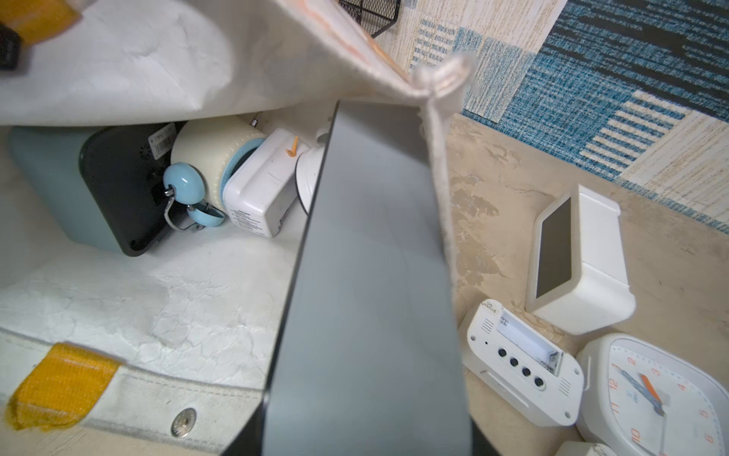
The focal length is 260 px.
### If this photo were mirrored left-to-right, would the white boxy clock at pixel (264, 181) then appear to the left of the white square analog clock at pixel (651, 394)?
no

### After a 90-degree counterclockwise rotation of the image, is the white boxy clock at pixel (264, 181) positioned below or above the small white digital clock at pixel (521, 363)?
below

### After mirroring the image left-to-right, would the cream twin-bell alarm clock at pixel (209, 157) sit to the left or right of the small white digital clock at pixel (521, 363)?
right

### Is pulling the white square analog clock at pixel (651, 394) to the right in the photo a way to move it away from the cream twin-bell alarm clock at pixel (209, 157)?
yes

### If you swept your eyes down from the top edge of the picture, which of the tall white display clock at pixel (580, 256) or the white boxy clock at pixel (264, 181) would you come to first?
the white boxy clock

